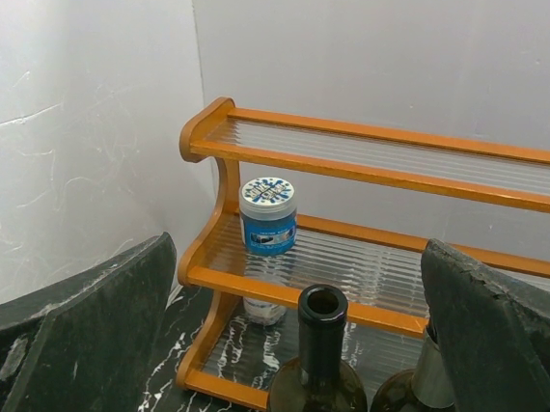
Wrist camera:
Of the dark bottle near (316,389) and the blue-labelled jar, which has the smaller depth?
The dark bottle.

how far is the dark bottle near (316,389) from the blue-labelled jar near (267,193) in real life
23 cm.

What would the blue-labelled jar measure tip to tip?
9 cm.

